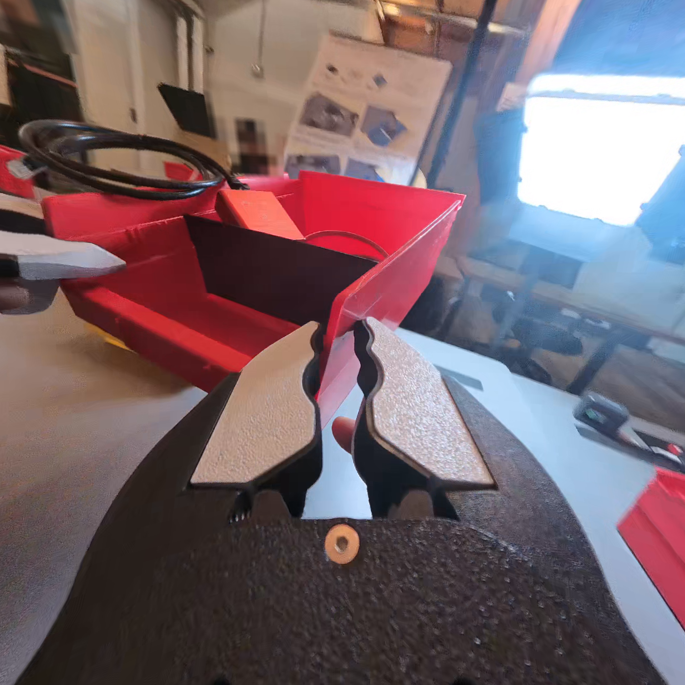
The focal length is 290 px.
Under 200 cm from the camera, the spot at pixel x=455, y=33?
No.
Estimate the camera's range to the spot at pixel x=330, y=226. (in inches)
14.4 in.
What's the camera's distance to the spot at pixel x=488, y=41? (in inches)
134.0 in.
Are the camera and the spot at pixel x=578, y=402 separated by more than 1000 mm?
No.
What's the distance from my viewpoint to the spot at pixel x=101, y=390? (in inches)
14.0 in.
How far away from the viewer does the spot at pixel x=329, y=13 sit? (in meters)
3.661 m.
